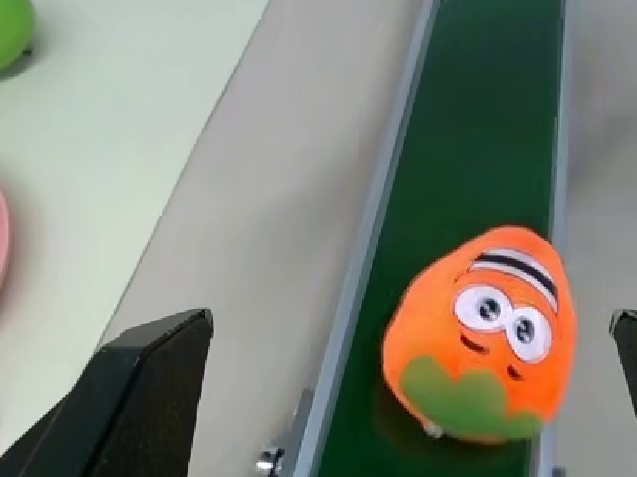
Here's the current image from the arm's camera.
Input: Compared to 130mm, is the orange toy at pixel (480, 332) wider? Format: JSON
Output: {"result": false}
